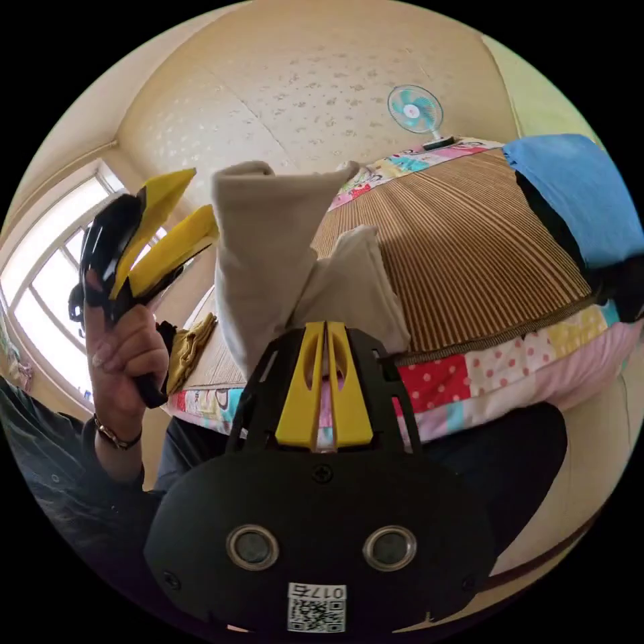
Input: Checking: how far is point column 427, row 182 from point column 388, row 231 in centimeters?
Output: 39.0 cm.
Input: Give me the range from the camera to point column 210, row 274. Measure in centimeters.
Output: 196.1 cm.
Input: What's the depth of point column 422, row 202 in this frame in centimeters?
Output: 44.6 cm.
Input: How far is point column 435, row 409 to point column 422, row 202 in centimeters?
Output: 57.6 cm.
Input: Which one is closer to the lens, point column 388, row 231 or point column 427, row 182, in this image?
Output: Point column 388, row 231.
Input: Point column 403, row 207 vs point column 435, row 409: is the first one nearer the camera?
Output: No.
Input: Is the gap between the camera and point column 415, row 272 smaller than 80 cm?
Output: Yes.
